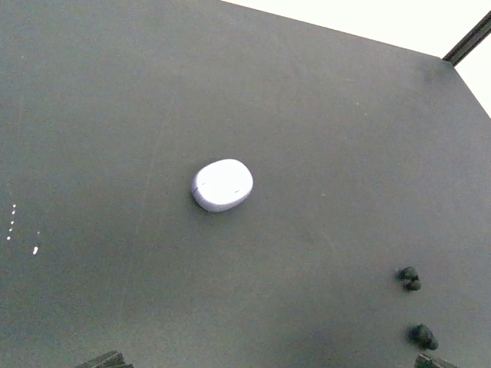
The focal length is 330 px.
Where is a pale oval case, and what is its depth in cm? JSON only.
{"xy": [222, 185], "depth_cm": 31.8}
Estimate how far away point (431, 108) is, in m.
0.641
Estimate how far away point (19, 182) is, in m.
0.267
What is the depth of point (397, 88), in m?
0.625
